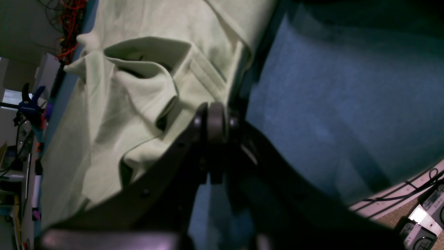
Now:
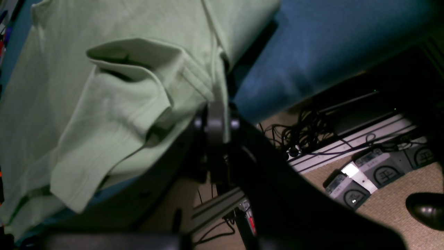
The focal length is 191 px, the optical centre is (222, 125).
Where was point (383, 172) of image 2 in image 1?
out of view
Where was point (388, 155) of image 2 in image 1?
out of view
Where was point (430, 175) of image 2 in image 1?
out of view
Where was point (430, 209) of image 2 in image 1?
out of view
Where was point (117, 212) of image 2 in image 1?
on the gripper
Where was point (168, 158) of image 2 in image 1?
on the gripper
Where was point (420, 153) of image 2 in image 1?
out of view
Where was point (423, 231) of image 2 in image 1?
out of view
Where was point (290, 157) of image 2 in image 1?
hidden
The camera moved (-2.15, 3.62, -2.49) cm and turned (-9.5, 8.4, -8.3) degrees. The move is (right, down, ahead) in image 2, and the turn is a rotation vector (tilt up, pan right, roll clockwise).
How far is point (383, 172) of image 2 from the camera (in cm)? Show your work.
Same point in image 1: out of view, so can't triangulate
Depth ≈ 63.0 cm
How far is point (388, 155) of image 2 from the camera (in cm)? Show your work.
Same point in image 1: out of view, so can't triangulate
Depth ≈ 62.2 cm
